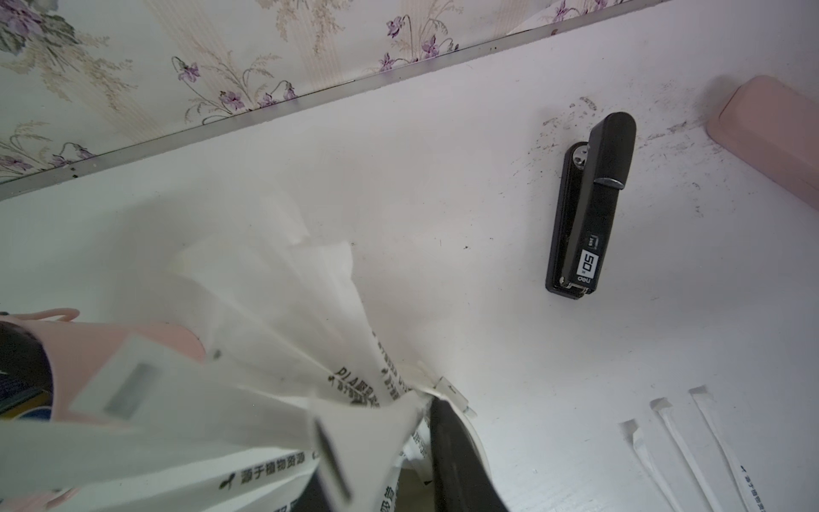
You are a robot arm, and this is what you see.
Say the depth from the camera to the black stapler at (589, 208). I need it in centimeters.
~23.8 centimeters
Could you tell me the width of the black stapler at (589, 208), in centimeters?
~5.3 centimeters
